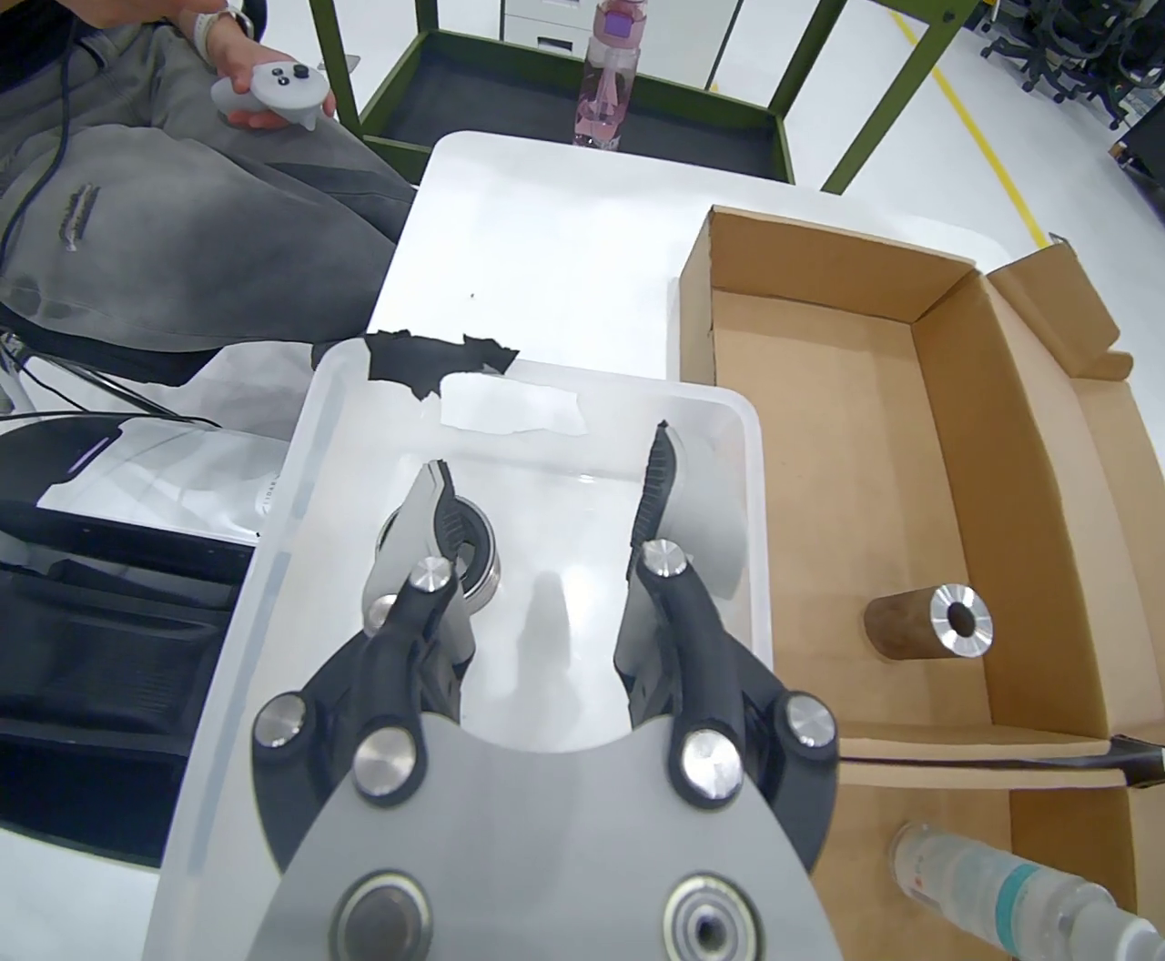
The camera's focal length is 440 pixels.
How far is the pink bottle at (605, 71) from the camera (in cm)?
62.6
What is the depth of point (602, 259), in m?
0.361
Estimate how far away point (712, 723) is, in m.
0.062
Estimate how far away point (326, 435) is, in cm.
19.0
